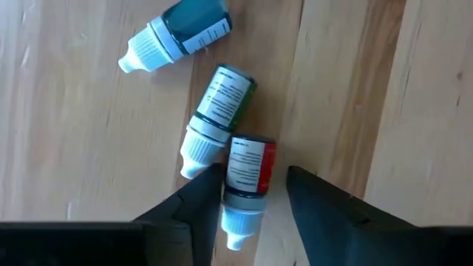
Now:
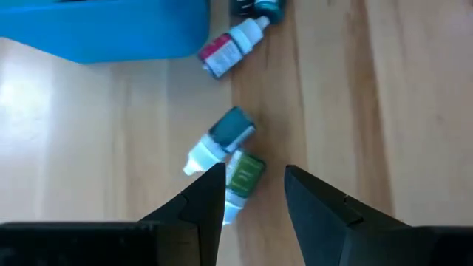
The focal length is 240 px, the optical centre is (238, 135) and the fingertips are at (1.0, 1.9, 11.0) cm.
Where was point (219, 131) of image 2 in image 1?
[177, 16]
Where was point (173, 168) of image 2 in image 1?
[104, 57]
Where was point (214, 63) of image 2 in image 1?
out of view
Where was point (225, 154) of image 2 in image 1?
[181, 51]
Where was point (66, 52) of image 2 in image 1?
out of view
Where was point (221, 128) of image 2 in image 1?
[181, 14]
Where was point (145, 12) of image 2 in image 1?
out of view
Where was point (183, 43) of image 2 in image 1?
out of view
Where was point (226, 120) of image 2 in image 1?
[191, 2]
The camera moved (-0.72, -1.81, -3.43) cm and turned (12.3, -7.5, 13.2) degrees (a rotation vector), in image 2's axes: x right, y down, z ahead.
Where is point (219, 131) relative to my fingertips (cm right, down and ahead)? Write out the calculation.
In image 1: (177, 16)
Lens distortion: small
With the camera's turn undone = (177, 16) rotated by (-12.3, 7.5, -13.2) degrees = (195, 88)
Shift in y = 88 - 131 = -43 px
Pixels from centre = 88 - 135 = -47 px
Depth = (focal length * move down - pixels from centre * move ahead) / shift = (240 * (-1.81) - (-47) * (-3.43)) / (-43) = (-434.4 - 161.21) / (-43) = -595.61 / (-43) = 13.9 cm
Right of the camera = (x - centre x) * depth / focal length = (219 - 238) * 13.9 / 240 = -1.1 cm
Down from the camera = (y - centre y) * depth / focal length = (131 - 135) * 13.9 / 240 = -0.2 cm
Offset = (right, down, depth) - fingertips = (-1.1, -0.2, 13.9) - (1.0, 1.9, 11.0) = (-2.1, -2.1, 2.9) cm
Would closing now pinch that exact spot? no
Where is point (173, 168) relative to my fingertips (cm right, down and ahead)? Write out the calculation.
In image 1: (104, 57)
Lens distortion: small
With the camera's turn undone = (104, 57) rotated by (-12.3, 7.5, -13.2) degrees = (139, 139)
Shift in x = 139 - 173 = -34 px
Pixels from centre = 139 - 238 = -99 px
Depth = (focal length * move right - pixels from centre * move ahead) / shift = (240 * (-0.72) - (-99) * (-3.43)) / (-34) = (-172.8 - 339.57) / (-34) = -512.37 / (-34) = 15.1 cm
Right of the camera = (x - centre x) * depth / focal length = (173 - 238) * 15.1 / 240 = -4.1 cm
Down from the camera = (y - centre y) * depth / focal length = (168 - 135) * 15.1 / 240 = 2.1 cm
Offset = (right, down, depth) - fingertips = (-4.1, 2.1, 15.1) - (1.0, 1.9, 11.0) = (-5.1, 0.2, 4.1) cm
Would closing now pinch that exact spot? no
